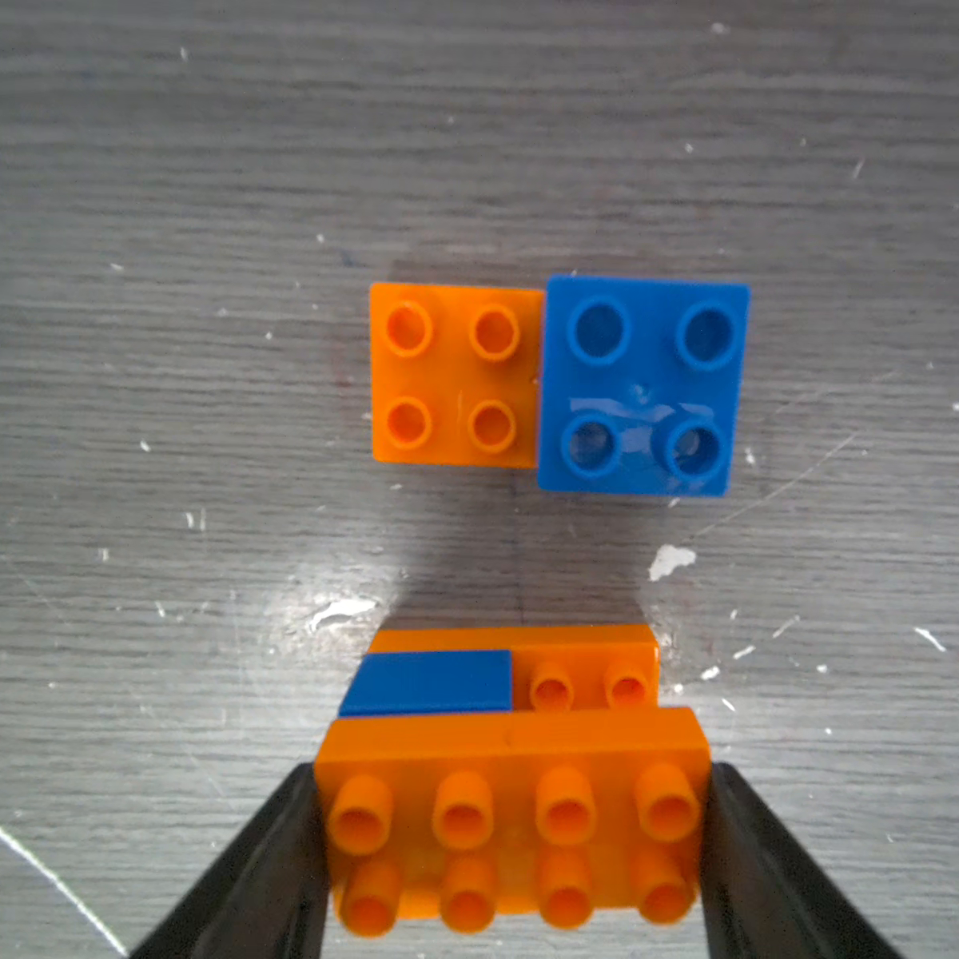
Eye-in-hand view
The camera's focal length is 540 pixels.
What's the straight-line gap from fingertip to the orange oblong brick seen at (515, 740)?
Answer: 1.6 centimetres.
